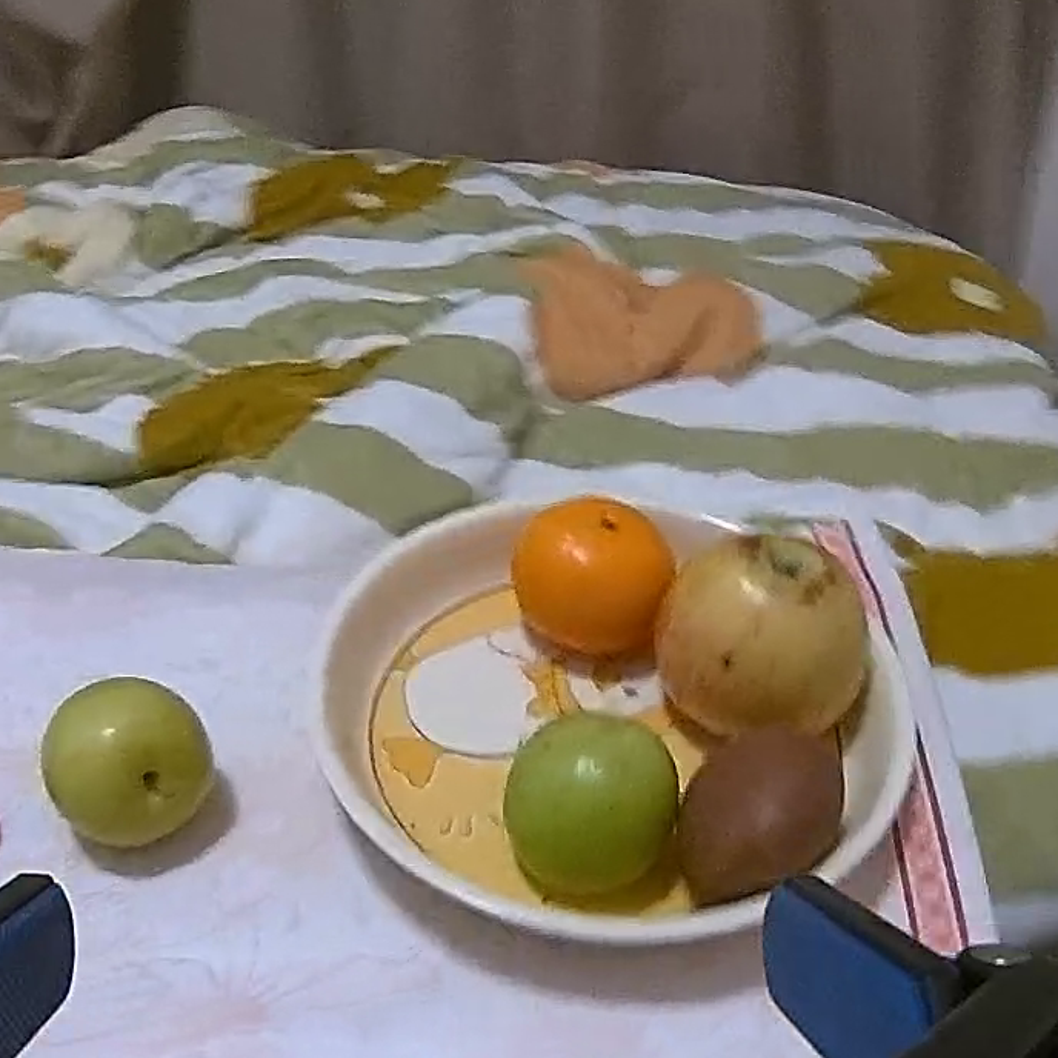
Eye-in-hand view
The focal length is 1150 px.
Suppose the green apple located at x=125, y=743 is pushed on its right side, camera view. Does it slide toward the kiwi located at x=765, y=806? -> no
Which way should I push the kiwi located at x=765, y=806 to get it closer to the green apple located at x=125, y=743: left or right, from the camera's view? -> left
